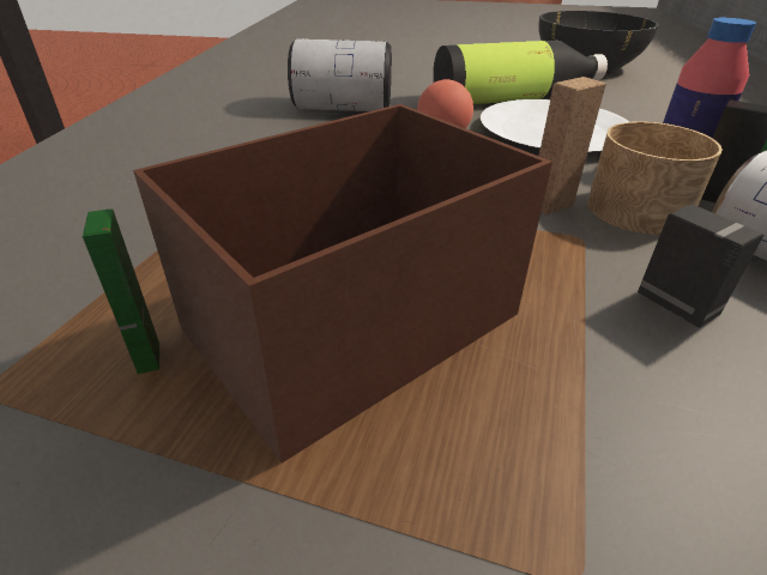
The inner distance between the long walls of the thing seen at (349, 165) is 4.1 inches.
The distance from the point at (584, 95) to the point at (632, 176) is 2.7 inches.
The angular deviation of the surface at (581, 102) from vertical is 0 degrees.
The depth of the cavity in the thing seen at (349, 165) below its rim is 3.6 inches.
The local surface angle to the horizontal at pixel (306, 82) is 86 degrees.
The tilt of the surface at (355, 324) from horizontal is 90 degrees.
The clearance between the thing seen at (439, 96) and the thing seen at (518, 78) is 1.9 inches.
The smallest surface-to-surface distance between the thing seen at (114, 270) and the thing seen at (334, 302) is 0.5 inches.
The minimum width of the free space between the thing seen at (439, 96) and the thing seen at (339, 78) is 1.9 inches.
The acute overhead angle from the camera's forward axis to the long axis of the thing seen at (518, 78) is 74 degrees.
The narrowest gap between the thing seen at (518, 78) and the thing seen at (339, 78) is 2.2 inches.
